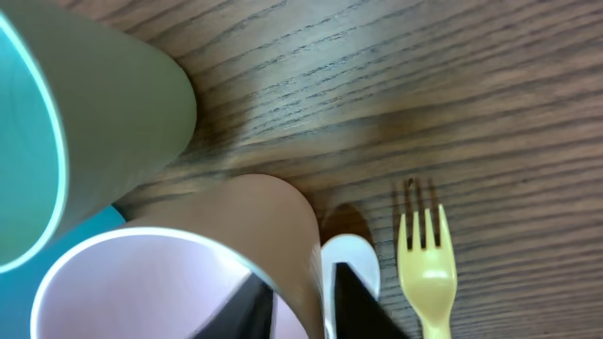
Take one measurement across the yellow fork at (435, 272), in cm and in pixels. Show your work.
True span ≈ 2.4 cm
Edges: (400, 278), (455, 270)
Span in the image = sqrt((455 - 400)^2 + (278 - 270)^2) = 56 px
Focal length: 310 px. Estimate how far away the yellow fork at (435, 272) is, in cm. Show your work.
Depth = focal length * true span / span in the image = 310 * 2.4 / 56 = 13.3 cm
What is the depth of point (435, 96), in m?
0.126
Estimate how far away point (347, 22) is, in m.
0.125
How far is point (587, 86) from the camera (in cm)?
11.7
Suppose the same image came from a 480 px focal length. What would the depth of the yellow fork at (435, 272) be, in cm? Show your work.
Depth = focal length * true span / span in the image = 480 * 2.4 / 56 = 20.6 cm
